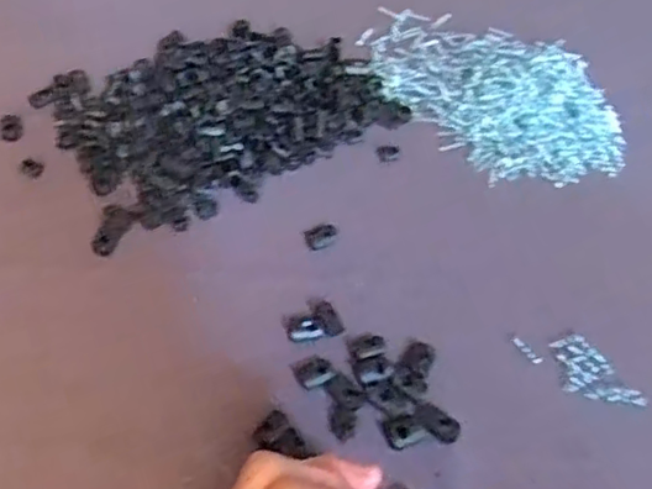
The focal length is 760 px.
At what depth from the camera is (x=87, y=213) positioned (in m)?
0.499

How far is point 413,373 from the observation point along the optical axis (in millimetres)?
457

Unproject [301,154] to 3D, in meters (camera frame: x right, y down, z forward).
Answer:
(-0.018, -0.065, 0.555)

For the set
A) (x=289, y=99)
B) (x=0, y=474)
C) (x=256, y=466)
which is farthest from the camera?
(x=289, y=99)

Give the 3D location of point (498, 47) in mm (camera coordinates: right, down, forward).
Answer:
(145, -167, 656)

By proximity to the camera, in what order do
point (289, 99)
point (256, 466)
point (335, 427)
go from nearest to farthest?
point (256, 466) → point (335, 427) → point (289, 99)

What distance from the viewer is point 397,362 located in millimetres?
463

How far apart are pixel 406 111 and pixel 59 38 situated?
0.992 feet

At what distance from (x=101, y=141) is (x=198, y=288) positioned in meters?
0.139

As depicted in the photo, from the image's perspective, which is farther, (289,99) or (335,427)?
(289,99)

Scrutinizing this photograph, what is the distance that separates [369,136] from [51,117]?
9.50 inches

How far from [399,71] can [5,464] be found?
42.0 centimetres

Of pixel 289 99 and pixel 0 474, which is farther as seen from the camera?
pixel 289 99

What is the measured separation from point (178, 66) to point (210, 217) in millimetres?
143

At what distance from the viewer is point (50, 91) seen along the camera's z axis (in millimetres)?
564

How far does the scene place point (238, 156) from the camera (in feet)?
1.766

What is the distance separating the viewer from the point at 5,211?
493 millimetres

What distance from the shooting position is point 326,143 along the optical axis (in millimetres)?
564

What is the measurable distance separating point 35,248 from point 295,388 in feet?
0.614

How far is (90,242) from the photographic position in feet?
1.585

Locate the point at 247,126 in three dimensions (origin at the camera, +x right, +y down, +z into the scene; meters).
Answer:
(-0.057, -0.085, 0.545)

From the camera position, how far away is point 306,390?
44.2cm
